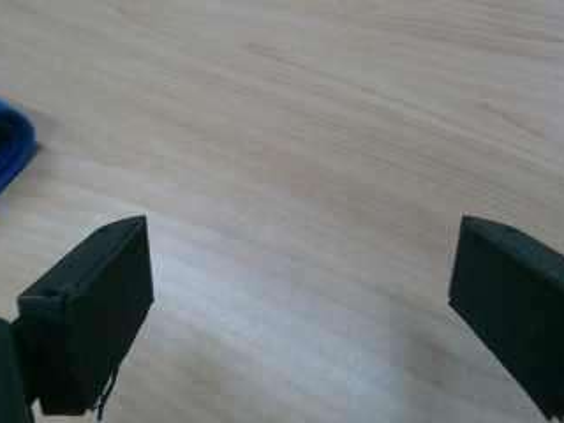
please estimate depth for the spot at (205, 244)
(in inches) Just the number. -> 5.5
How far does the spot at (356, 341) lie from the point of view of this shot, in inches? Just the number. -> 4.7
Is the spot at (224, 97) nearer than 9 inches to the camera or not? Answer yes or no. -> Yes.
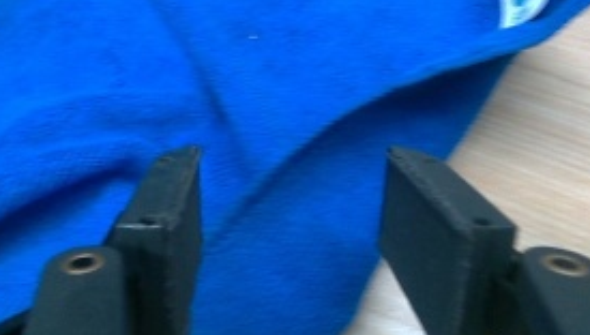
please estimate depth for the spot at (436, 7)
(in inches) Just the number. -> 8.1
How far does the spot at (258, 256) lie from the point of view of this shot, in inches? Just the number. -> 5.9
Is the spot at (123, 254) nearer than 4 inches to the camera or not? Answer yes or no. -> Yes.
